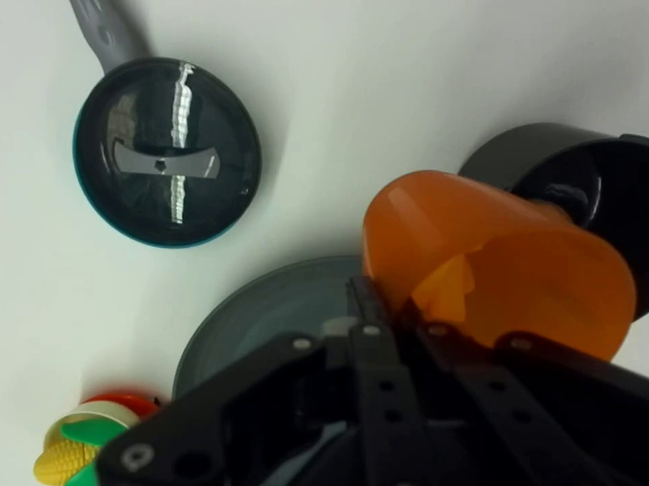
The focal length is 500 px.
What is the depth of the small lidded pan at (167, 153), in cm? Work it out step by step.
Actual span: about 10.8 cm
Edges: (76, 124), (252, 122)
Span in pixels = sqrt((252 - 76)^2 + (124 - 122)^2) = 176 px
Distance = focal length * actual span / span in pixels = 500 * 10.8 / 176 = 30.7 cm
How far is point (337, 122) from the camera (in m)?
0.323
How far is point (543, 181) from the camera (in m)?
0.317
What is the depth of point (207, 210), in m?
0.323
